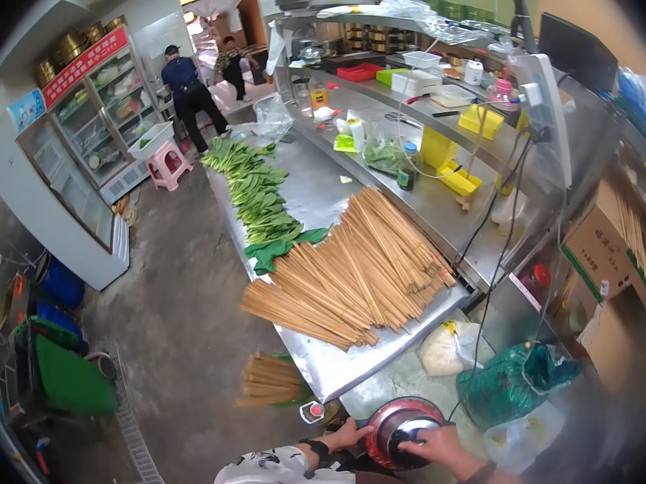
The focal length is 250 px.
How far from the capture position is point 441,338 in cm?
69.7

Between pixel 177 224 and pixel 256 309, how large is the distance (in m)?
1.700

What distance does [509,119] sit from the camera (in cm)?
171.6

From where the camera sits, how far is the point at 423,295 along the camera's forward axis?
2.428ft

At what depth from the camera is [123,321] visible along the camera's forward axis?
4.960 feet

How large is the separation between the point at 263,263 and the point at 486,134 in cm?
81.6

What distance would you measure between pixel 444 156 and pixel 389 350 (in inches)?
29.29

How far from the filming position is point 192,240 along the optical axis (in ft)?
6.256

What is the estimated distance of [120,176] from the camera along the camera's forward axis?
7.095 feet

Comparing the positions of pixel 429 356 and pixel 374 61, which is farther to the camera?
pixel 374 61

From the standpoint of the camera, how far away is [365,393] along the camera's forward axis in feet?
2.332

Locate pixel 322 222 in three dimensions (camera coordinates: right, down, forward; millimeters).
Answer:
(-2, -79, 1007)

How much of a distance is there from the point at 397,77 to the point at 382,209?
0.507 metres

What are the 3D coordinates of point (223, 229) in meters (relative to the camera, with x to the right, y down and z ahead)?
(-0.836, -0.103, 1.978)

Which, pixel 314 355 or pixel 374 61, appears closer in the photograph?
pixel 314 355

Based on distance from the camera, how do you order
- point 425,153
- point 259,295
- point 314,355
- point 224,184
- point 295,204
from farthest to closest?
point 224,184 → point 295,204 → point 425,153 → point 259,295 → point 314,355

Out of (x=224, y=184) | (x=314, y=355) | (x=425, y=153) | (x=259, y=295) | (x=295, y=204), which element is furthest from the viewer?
(x=224, y=184)

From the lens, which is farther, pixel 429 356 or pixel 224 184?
pixel 224 184

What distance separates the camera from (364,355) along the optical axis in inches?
26.46

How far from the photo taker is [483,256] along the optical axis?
78.6 cm

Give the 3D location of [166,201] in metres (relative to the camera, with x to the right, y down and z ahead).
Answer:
(-1.677, -0.440, 2.264)

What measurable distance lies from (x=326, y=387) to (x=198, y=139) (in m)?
3.101

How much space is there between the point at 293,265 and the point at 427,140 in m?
0.715
